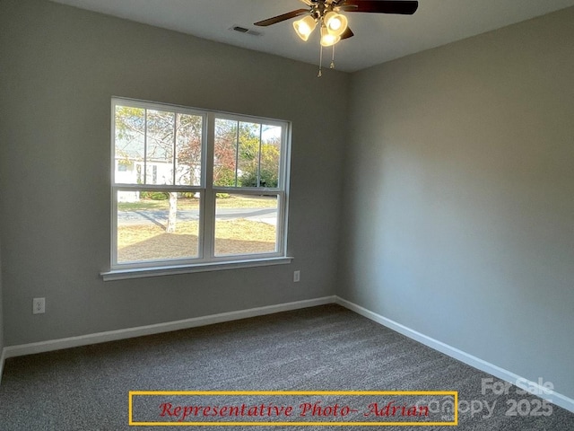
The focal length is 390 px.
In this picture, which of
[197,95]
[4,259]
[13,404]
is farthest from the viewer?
[197,95]

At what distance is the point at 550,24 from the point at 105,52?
3.15 m

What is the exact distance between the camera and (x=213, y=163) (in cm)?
354

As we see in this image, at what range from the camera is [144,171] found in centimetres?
326

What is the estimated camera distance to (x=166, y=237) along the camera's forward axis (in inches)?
135

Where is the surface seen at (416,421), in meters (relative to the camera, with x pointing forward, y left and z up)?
(2.29, -0.77, -1.22)

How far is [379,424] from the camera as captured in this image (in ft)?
7.36

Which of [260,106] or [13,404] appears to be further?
[260,106]

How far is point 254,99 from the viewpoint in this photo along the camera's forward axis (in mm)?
3652

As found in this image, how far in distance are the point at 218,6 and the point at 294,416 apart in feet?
8.91

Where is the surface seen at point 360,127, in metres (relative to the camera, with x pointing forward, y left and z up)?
(4.08, -0.77, 0.92)

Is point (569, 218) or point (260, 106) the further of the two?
point (260, 106)

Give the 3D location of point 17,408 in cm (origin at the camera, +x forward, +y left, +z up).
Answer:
(221, 154, -110)

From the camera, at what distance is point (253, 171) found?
3.81m

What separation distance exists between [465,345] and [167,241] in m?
2.64

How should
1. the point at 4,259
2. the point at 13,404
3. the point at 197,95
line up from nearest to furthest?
the point at 13,404
the point at 4,259
the point at 197,95

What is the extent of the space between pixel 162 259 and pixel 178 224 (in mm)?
336

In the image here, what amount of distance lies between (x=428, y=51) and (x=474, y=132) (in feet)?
2.86

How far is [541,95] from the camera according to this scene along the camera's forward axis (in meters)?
2.61

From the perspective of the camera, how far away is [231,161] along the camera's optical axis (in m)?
3.67

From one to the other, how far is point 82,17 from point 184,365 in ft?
8.72

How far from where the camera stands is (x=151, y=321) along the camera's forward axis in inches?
132

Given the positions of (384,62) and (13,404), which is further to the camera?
(384,62)
